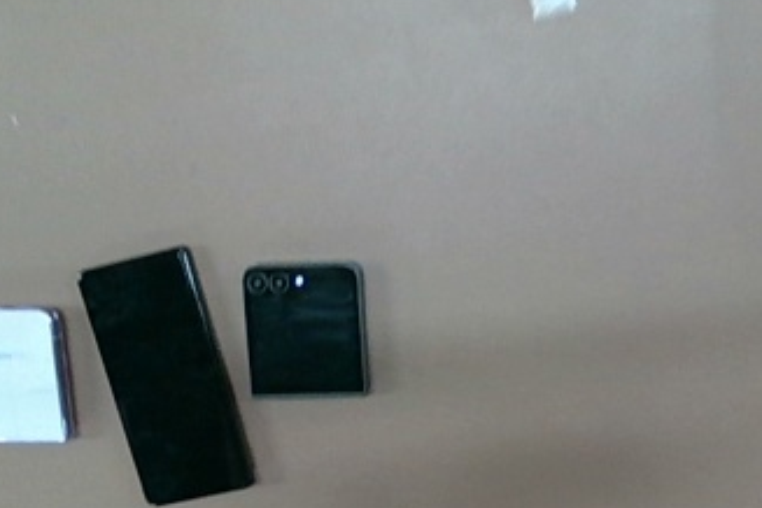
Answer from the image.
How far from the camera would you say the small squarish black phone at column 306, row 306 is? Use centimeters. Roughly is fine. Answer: 56 centimeters
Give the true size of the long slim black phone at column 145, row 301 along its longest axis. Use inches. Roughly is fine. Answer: 6 inches
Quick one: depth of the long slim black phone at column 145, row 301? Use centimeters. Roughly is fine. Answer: 55 centimeters
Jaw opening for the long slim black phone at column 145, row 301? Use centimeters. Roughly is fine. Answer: 7 centimeters
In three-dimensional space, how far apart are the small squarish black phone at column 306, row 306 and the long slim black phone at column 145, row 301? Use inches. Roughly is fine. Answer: 4 inches
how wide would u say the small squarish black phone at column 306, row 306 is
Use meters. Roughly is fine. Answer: 0.07 meters
